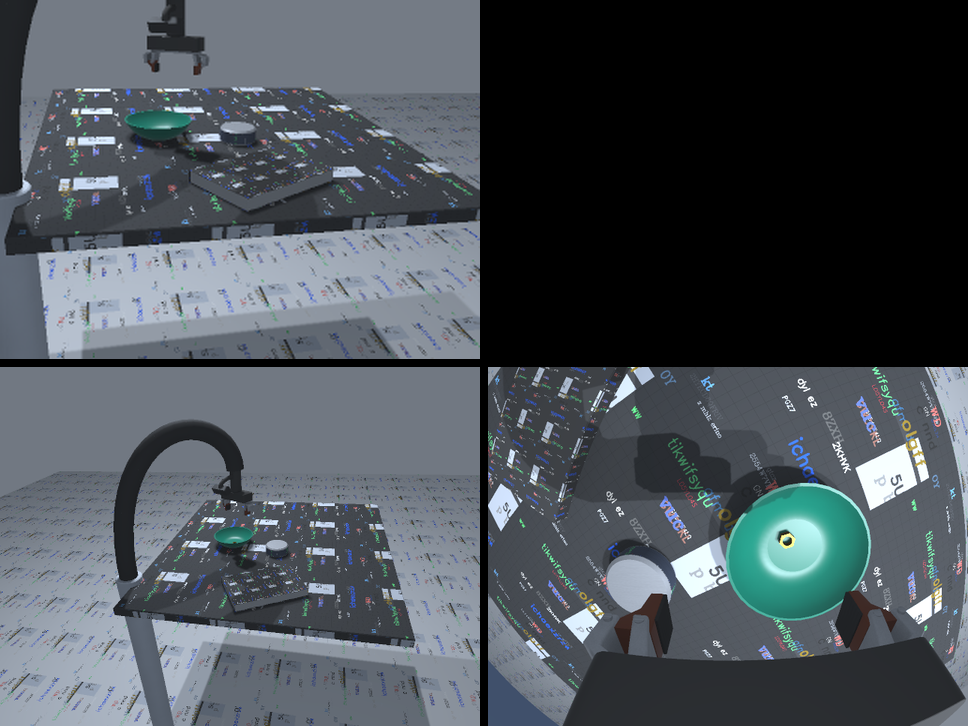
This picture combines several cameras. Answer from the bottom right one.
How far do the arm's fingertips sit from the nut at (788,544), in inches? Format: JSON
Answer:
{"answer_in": 6}
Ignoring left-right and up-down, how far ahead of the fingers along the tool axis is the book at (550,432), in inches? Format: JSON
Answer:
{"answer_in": 6}
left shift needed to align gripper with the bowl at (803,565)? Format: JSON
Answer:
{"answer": false}
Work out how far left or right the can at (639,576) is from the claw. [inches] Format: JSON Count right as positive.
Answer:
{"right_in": -5}
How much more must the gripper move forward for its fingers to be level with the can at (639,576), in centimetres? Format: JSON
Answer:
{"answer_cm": 13}
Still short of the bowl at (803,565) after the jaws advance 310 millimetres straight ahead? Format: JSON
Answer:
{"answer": false}
